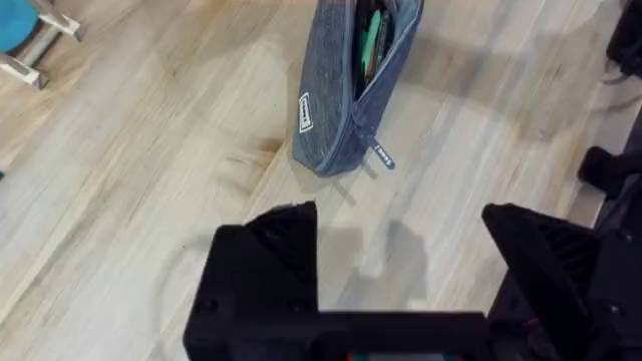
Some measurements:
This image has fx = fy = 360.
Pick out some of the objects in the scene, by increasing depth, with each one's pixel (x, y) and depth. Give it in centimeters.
gray pencil case: [337, 123], 33.3 cm
wooden stand: [23, 69], 38.0 cm
green pen: [375, 22], 40.9 cm

